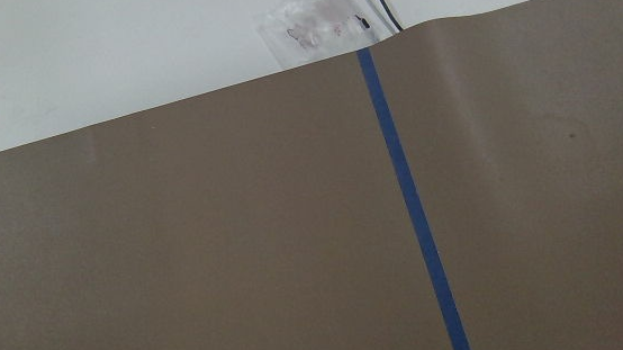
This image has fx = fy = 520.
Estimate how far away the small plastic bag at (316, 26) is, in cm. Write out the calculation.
Physical span ≈ 10.0 cm
Edges: (271, 49), (355, 7)
Apparent span = √((355 - 271)² + (49 - 7)²) = 94 px
Depth = focal length × physical span / apparent span = 520 × 10.0 / 94 = 55.3 cm
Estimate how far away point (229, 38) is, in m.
0.56
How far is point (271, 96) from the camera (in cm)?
42.0
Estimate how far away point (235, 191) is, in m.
0.40
